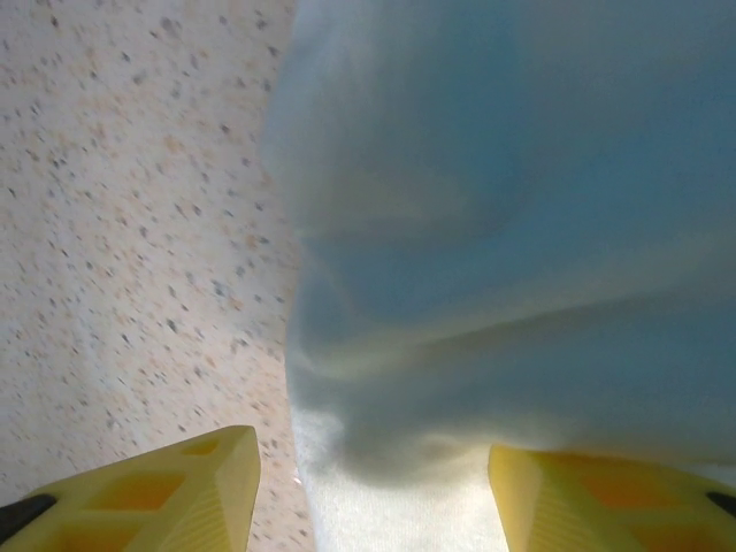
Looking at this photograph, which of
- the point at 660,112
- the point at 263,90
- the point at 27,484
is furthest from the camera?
the point at 27,484

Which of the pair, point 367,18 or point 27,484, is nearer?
point 367,18

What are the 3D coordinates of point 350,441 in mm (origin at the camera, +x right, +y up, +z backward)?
(-4, -36, -101)

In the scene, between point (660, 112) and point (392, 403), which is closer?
point (660, 112)

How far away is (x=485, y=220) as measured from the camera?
7.7 centimetres

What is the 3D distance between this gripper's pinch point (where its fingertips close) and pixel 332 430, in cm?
1.4

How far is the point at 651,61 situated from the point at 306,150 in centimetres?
5.9

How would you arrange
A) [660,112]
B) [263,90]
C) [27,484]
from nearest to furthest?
[660,112], [263,90], [27,484]

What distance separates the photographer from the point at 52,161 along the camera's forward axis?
0.14 meters

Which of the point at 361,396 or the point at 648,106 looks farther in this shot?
the point at 361,396

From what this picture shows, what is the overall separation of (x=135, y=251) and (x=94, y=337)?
5.1 centimetres

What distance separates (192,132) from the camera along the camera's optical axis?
104 mm

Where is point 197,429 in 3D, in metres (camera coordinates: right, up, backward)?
(-0.057, -0.049, -0.147)

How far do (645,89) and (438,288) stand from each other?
4.3 cm

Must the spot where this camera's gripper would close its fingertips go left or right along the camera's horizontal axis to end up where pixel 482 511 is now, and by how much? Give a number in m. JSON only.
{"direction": "right", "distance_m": 0.024}

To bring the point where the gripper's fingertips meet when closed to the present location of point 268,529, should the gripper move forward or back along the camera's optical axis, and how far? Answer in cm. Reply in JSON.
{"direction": "forward", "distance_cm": 5.2}

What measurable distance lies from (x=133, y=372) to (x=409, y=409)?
0.11 metres

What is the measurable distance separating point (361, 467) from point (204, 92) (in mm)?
91

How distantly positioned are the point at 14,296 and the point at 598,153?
21.3cm

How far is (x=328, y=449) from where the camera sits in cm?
10.5

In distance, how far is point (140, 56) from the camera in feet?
0.34

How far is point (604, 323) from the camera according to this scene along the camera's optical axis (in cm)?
7.4

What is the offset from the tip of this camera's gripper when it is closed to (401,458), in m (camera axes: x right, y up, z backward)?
(0.006, -0.004, -0.005)

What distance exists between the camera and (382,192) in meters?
0.09

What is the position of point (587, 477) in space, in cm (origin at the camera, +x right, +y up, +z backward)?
(3.3, -3.0, -6.9)

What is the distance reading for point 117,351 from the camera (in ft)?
0.51

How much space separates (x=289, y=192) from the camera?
0.314 ft
